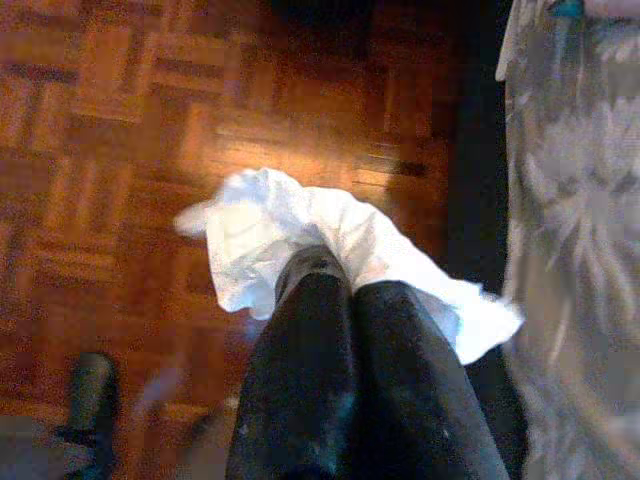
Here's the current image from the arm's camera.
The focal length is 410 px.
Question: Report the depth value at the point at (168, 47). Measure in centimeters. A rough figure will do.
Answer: 72 centimeters.

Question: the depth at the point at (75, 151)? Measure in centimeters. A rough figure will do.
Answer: Somewhere near 69 centimeters.

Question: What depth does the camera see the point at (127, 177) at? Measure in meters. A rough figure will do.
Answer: The depth is 0.69 meters.

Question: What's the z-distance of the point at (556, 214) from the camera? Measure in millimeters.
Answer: About 376 millimeters.

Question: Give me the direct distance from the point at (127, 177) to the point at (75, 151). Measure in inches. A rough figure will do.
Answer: roughly 4 inches

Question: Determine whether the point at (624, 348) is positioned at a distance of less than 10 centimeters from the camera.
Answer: no

